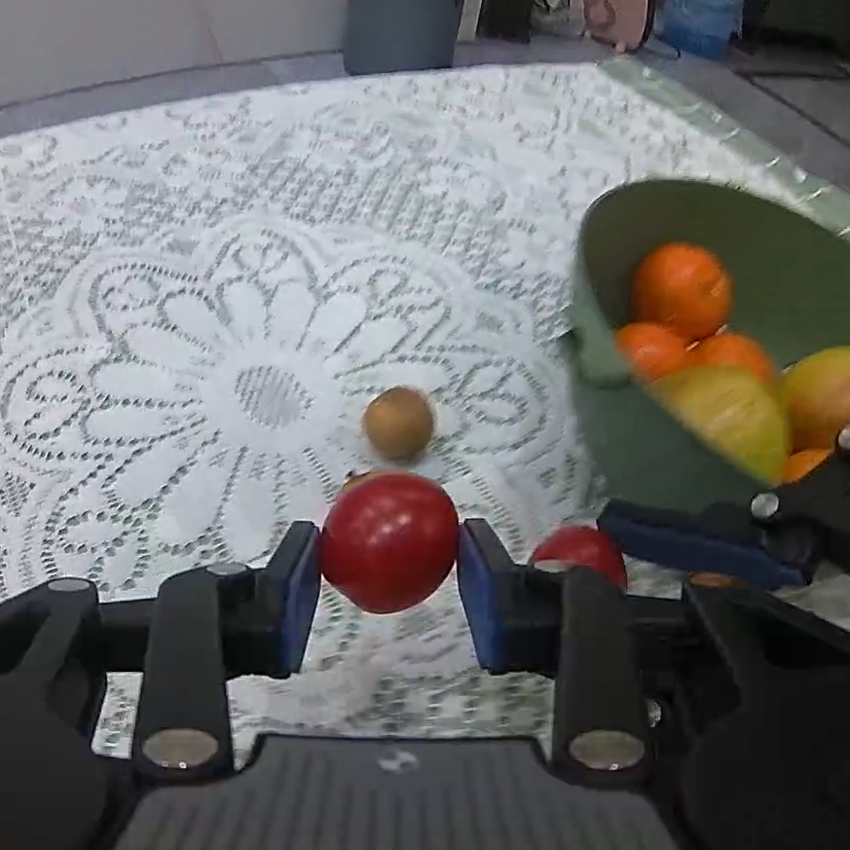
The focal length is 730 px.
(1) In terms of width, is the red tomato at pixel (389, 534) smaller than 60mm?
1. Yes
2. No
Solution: 1
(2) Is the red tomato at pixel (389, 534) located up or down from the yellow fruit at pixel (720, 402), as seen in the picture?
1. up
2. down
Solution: 2
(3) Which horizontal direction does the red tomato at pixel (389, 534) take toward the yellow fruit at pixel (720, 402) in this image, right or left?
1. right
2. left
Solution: 1
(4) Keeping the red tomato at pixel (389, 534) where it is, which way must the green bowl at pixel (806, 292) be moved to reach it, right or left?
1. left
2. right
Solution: 1
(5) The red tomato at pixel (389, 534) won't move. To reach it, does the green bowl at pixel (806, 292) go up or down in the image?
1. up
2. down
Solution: 2
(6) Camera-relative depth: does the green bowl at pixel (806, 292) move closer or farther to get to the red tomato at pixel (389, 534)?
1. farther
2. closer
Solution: 2
